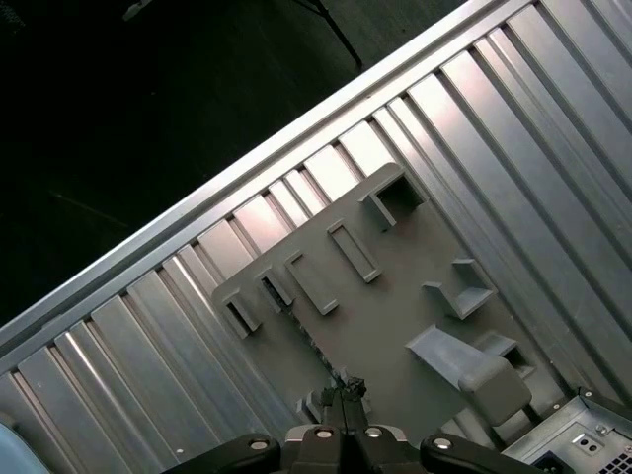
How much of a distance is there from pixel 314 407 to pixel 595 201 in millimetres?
320

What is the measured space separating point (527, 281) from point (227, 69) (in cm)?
111.3

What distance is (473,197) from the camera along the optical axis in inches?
14.31

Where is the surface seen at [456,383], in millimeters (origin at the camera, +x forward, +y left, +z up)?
(230, -84, -83)

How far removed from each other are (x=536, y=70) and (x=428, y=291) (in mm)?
237

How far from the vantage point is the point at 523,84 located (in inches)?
14.57

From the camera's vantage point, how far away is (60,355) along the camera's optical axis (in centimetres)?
35.2

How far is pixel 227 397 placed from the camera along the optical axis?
34.9 cm

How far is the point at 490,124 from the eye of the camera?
0.367 metres

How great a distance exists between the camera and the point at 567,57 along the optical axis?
0.371m

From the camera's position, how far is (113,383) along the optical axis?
34.8cm

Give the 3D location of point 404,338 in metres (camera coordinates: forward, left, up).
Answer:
(0.349, -0.080, -0.086)

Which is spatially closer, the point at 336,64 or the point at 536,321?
the point at 536,321

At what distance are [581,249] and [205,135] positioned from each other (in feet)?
3.454

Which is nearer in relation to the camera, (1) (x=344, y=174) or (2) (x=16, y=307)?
(1) (x=344, y=174)

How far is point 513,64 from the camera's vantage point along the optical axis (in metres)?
0.371

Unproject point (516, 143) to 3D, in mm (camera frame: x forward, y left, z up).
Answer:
(366, -191, 93)

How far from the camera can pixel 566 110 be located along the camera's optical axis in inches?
14.50

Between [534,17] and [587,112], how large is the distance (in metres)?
0.104

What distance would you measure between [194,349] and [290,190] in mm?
168

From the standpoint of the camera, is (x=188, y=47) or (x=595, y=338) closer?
(x=595, y=338)
